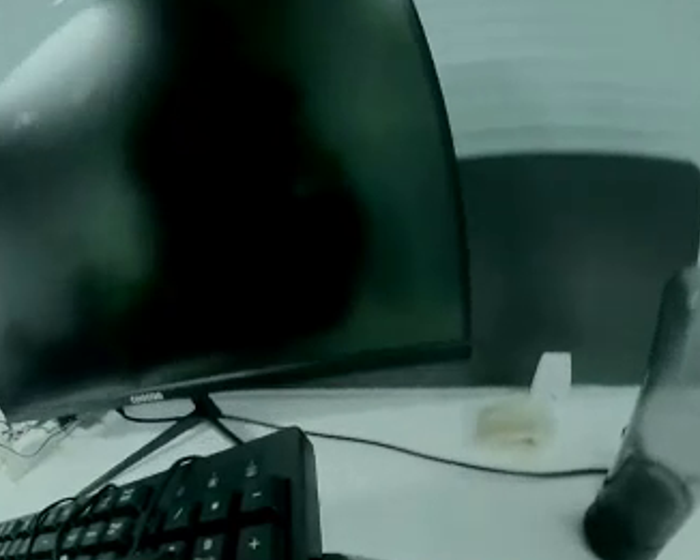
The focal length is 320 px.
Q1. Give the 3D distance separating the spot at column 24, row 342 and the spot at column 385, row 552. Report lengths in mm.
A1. 432

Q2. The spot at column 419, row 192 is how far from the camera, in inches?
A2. 9.1

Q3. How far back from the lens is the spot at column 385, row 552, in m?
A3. 0.196

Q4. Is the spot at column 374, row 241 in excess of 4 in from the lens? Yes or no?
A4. Yes

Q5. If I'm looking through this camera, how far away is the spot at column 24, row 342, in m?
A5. 0.245

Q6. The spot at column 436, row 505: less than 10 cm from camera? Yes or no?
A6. No

